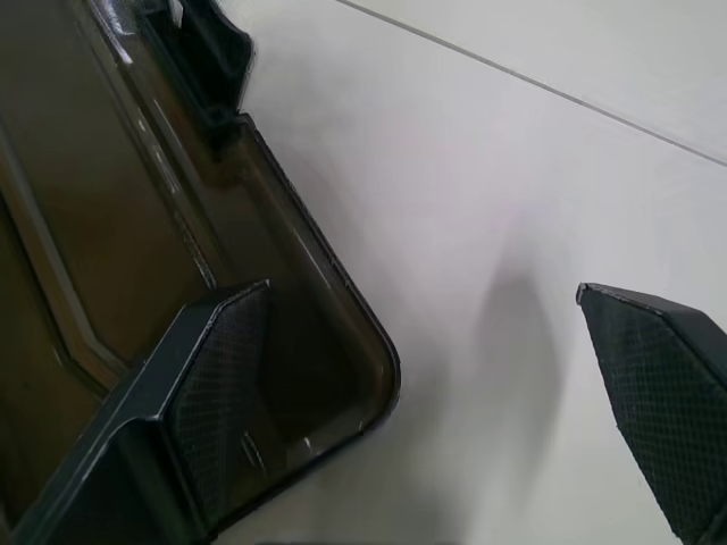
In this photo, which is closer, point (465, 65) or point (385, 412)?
point (385, 412)

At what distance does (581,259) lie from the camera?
13.3 centimetres

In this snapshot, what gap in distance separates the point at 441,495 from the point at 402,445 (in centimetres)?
1.4

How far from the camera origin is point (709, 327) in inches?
2.76

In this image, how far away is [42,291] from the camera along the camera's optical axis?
10.1 centimetres

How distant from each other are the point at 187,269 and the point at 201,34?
0.197 ft

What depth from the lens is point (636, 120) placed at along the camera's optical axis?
166 mm

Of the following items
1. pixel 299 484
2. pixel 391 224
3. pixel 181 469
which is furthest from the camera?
pixel 391 224

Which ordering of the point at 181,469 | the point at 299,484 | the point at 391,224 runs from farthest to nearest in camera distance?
the point at 391,224 → the point at 299,484 → the point at 181,469

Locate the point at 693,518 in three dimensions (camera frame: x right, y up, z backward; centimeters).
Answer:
(4.9, -3.6, -6.4)

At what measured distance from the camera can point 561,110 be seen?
0.530 ft

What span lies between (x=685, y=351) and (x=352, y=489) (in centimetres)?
6.7

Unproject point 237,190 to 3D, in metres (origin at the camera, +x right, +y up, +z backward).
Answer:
(-0.030, 0.020, -0.111)

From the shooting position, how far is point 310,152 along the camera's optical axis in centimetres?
12.8

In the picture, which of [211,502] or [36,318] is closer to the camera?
[211,502]

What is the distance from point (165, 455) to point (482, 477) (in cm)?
7.4

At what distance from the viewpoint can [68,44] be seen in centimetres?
12.4

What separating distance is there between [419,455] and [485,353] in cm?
3.1

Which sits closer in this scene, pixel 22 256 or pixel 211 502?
pixel 211 502

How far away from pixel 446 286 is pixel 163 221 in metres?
0.074

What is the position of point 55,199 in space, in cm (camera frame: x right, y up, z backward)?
(-7.4, 1.8, -10.9)

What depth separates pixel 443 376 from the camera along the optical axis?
110 millimetres

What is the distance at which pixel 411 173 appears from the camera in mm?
137
